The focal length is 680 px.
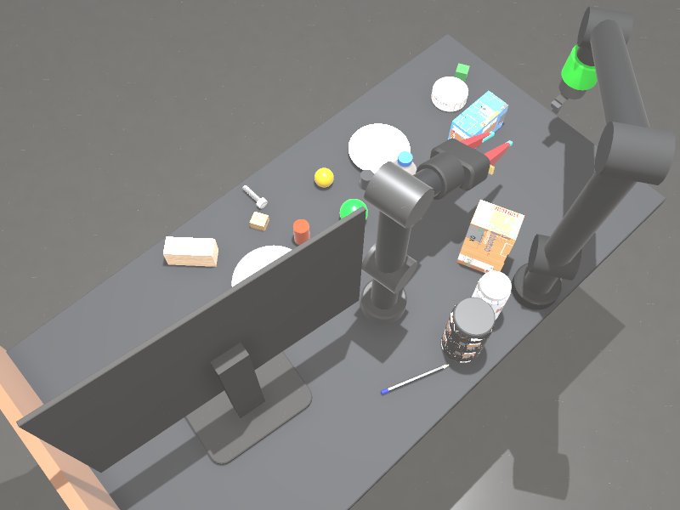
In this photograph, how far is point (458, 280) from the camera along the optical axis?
1.407m

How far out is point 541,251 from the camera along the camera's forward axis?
1237mm

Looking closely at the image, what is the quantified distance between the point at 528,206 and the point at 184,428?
861mm

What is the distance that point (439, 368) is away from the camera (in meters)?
1.312

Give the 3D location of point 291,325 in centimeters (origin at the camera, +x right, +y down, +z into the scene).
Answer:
(-8.1, 12.0, 113.8)

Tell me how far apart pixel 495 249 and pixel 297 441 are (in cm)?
52.7

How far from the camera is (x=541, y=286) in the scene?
1.321 metres

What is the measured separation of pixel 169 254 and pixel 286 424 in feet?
1.374

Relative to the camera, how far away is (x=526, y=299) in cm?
135.4

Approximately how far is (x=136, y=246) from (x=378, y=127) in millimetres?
1141

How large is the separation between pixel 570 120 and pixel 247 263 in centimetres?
170.5

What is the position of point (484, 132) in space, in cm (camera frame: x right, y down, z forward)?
(32.5, -27.7, 152.4)

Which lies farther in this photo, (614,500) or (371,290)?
(614,500)

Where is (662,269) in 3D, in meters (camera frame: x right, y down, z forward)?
(1.106, 0.051, 2.316)

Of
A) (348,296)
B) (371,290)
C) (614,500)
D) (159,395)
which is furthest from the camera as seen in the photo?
(614,500)

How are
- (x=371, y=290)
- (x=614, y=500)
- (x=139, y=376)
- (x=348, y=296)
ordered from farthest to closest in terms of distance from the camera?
(x=614, y=500) > (x=371, y=290) > (x=348, y=296) > (x=139, y=376)

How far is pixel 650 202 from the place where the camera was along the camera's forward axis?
1.498 m

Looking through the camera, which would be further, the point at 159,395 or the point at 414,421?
the point at 414,421

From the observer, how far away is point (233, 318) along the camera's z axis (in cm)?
96.6

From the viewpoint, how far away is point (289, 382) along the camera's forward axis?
1.296m

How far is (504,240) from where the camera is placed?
4.210 ft

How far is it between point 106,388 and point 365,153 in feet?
2.817
